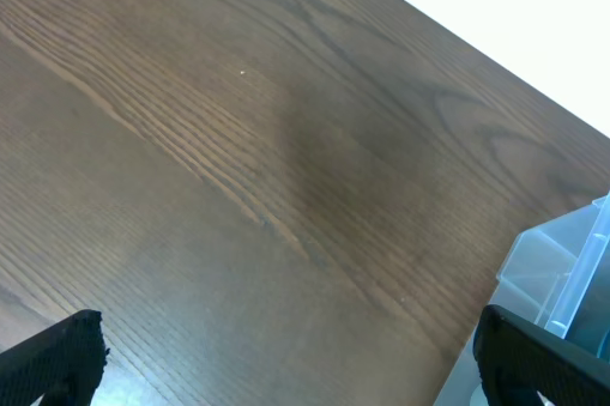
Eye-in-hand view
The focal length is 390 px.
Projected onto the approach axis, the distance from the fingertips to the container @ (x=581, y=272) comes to 162 millimeters.
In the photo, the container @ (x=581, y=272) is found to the right of the gripper.
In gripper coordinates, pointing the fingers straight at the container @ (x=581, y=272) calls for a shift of 225 millimeters right and 109 millimeters down.
